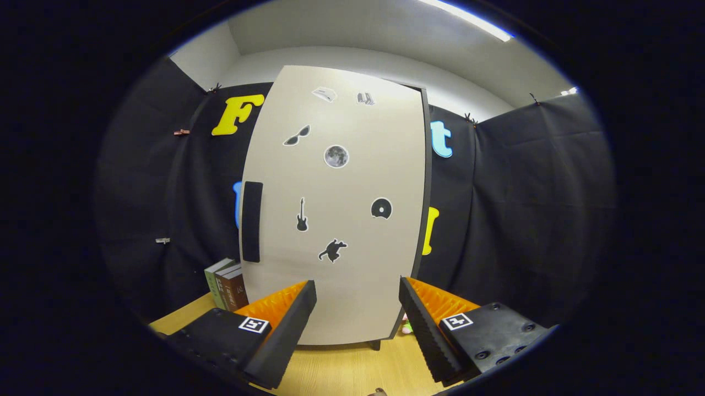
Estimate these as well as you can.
Operator: Compare the depth of the spot at [459, 130] and the spot at [325, 293]; which is closer to the camera?
(A) the spot at [459, 130] (B) the spot at [325, 293]
Robot: (B) the spot at [325, 293]
Operator: Identify whichever of the spot at [311, 139] and the spot at [451, 272] lies farther from the camera.
(A) the spot at [311, 139] (B) the spot at [451, 272]
Robot: (B) the spot at [451, 272]
Operator: Estimate the distance between the camera and the cabinet door at [352, 275].
(A) 0.174 m (B) 0.313 m
Robot: (B) 0.313 m
Operator: Estimate depth: the spot at [327, 241].
(A) 2.971 m (B) 1.382 m (C) 0.642 m (D) 0.299 m
Robot: (D) 0.299 m
Operator: Work out how far the spot at [452, 129] is from the camera's viewpoint.
(A) 0.542 m (B) 0.910 m
Robot: (B) 0.910 m
Operator: At what distance from the camera does the spot at [379, 220] appear?
(A) 0.327 m (B) 0.535 m
Robot: (A) 0.327 m
